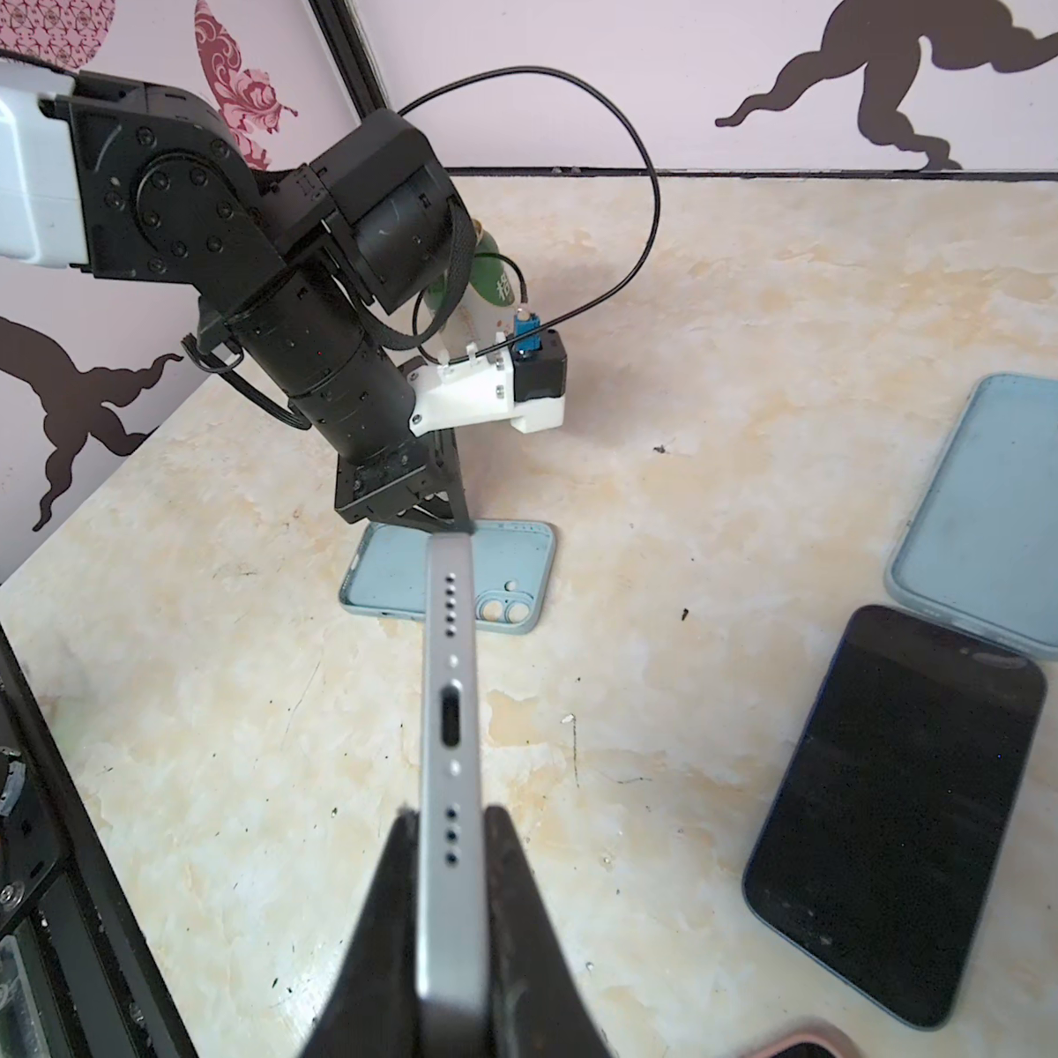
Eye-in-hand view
Which sits closer to the camera, the blue case at [1001, 563] or the phone at [890, 813], in this frame? -> The phone.
Check the length of the phone at [890, 813]. Use metres. -> 0.146 m.
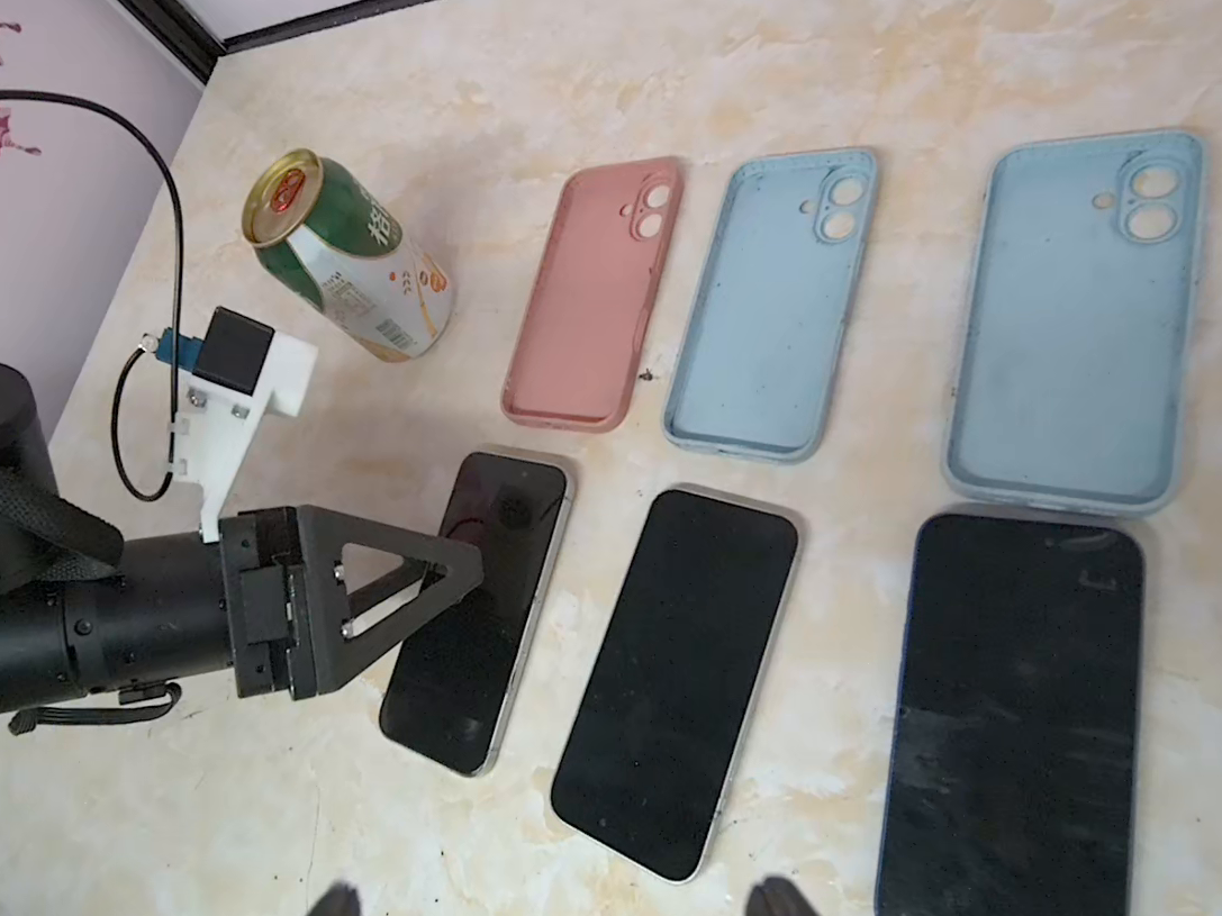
Check the length of the pink phone case. Use metres. -> 0.155 m.
